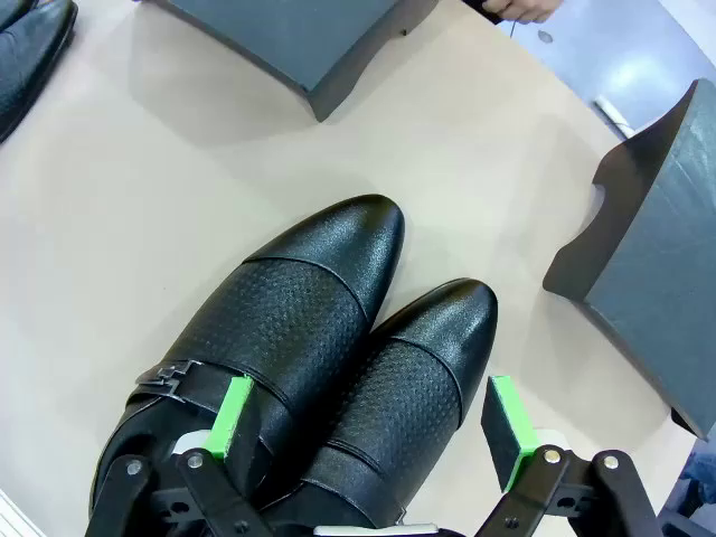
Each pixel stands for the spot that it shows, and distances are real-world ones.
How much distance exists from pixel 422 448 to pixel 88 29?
0.425 metres

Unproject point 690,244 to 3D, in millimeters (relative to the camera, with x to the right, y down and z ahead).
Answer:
(242, -23, 224)

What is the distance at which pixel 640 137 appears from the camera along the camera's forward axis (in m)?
0.270

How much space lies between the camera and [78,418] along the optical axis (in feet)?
0.727

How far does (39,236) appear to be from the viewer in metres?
0.233

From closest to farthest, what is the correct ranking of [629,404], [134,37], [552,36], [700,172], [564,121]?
1. [700,172]
2. [134,37]
3. [629,404]
4. [564,121]
5. [552,36]

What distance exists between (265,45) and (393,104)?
0.114 meters

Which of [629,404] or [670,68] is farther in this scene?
[670,68]

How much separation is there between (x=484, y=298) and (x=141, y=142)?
26.2cm

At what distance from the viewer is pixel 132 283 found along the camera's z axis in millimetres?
243

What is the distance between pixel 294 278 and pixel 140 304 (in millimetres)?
115

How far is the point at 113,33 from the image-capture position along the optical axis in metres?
0.262

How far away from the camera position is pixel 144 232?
0.815ft

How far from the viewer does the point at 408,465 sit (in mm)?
190

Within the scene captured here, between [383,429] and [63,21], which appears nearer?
[383,429]

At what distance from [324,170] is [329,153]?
0.014 meters

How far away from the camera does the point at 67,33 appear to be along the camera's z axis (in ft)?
0.785

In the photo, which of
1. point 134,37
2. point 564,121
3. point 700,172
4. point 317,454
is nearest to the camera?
point 317,454

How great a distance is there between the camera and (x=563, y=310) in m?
0.290

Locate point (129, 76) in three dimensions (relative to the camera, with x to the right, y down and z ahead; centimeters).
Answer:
(-18.4, -16.0, 26.0)

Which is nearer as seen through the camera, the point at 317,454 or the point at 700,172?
the point at 317,454

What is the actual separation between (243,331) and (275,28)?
0.588 feet

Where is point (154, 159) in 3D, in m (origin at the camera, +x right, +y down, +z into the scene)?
(-0.146, -0.083, 0.256)
